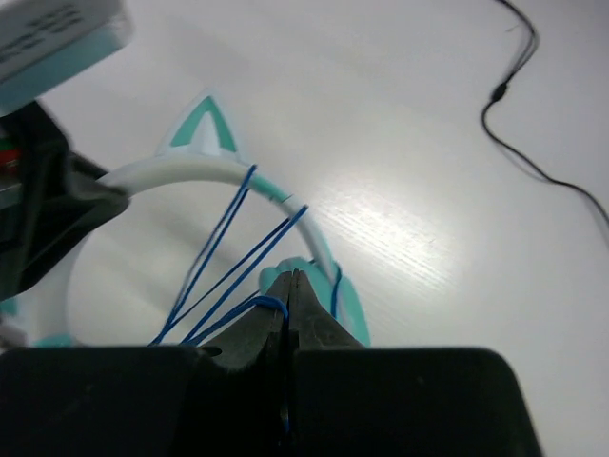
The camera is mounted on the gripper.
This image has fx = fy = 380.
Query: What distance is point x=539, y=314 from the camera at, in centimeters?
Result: Point x=539, y=314 appears at a camera distance of 37.3 cm.
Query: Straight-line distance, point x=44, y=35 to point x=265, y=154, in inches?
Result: The straight-line distance between point x=44, y=35 and point x=265, y=154 is 11.1 in.
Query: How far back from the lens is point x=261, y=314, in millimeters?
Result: Along the camera's viewing axis, point x=261, y=314 is 98 mm out.
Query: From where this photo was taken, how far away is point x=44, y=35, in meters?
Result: In this image, the depth of point x=44, y=35 is roughly 0.085 m.
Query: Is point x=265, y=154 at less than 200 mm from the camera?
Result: no
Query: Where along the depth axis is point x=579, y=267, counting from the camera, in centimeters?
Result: The distance from the camera to point x=579, y=267 is 38.6 cm.
